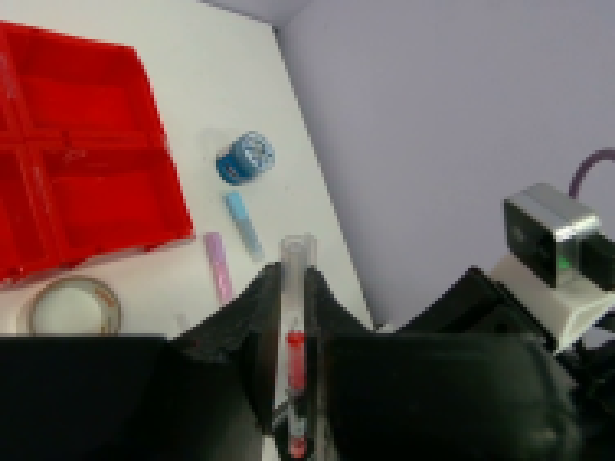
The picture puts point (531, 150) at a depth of 61 cm.
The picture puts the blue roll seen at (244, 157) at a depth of 56 cm.
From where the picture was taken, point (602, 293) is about 18 cm away.
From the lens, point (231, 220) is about 60 cm away.
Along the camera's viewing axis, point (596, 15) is 54 cm out.
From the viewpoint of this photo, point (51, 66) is 43 cm away.
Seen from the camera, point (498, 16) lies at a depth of 60 cm.
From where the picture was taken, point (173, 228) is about 50 cm away.
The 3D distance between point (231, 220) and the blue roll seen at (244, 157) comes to 10 cm.
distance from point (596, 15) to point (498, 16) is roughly 13 cm
